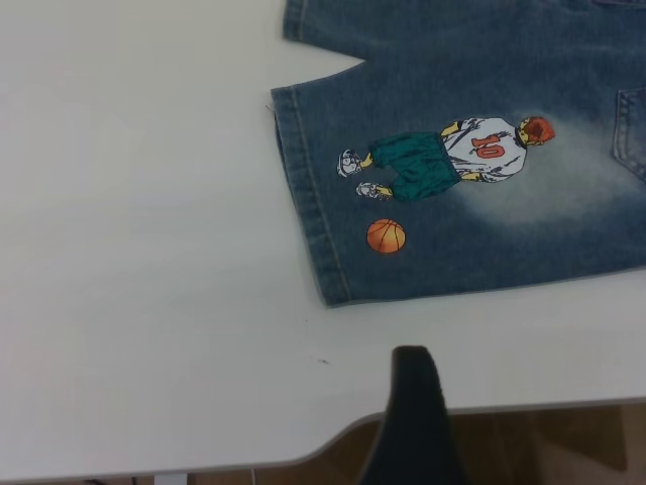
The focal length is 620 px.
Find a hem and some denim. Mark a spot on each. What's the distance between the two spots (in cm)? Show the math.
Hem: pixel (290, 131), depth ≈ 46.9 cm
Denim: pixel (528, 86), depth ≈ 48.6 cm
Offset across the image ≈ 18.9 cm
Depth offset = 48.6 - 46.9 = 1.7 cm
Total distance = √(offset across the image² + depth offset²) = √(18.9² + 1.7²) = 19.0 cm
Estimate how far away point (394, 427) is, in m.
0.096
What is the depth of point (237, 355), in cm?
38.0
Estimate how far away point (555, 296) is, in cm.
39.9
